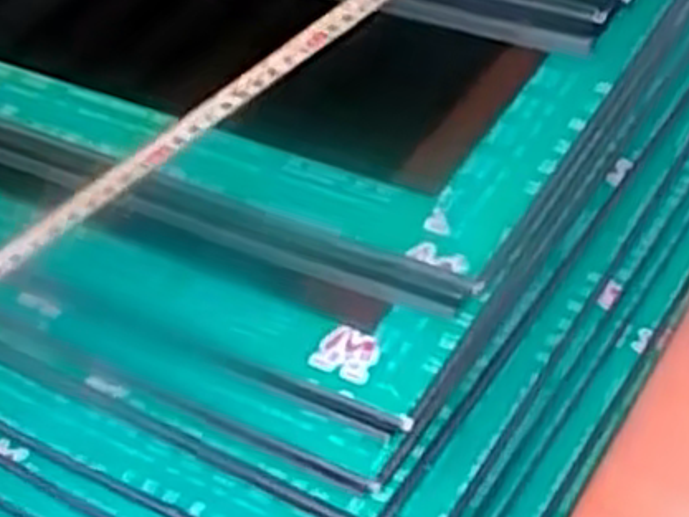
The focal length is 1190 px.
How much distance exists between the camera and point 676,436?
3.878 feet

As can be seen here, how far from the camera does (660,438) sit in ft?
3.874

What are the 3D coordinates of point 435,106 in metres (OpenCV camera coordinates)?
(0.103, -0.172, 1.384)

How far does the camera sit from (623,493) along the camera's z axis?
1143mm

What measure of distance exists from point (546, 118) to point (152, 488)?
1.189ft

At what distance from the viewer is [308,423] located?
0.650 metres

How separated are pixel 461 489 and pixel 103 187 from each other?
0.363 meters

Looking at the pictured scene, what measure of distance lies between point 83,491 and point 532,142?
0.440 meters

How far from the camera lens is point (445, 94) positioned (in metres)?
1.382

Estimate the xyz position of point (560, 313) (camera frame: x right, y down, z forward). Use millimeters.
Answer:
(156, 40, 870)

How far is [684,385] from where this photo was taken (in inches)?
48.16

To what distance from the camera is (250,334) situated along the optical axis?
62.0cm

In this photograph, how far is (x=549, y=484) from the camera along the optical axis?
39.84 inches

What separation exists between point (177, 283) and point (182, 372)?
66 millimetres

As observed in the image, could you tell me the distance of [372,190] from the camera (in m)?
0.593

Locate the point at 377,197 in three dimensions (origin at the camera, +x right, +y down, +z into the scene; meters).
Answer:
(0.016, -0.029, 0.590)
